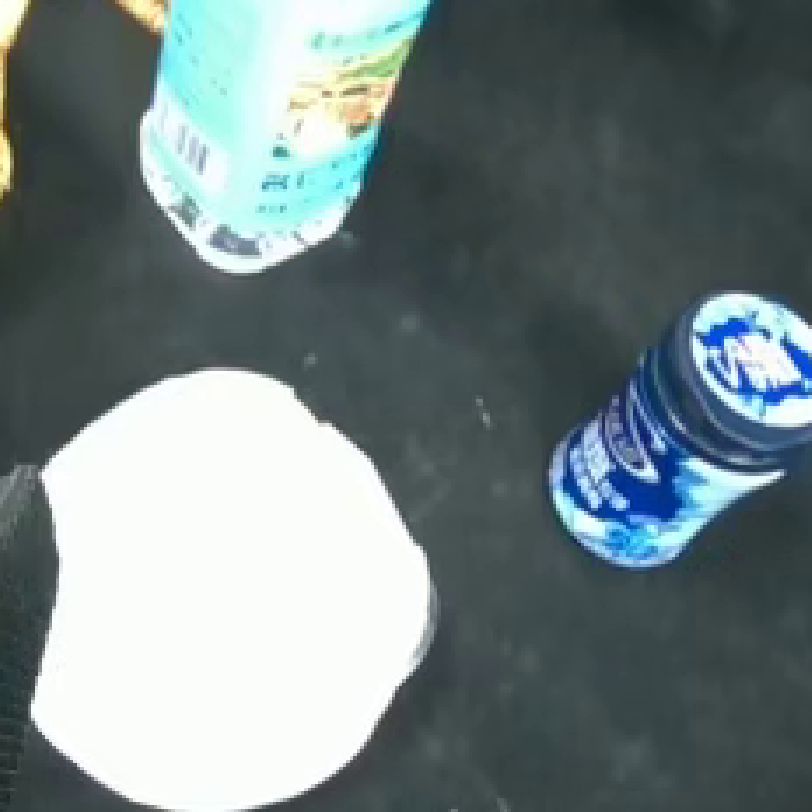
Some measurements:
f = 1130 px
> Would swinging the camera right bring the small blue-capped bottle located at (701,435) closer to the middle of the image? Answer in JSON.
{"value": "yes"}
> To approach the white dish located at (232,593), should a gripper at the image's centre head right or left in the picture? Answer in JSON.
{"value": "left"}
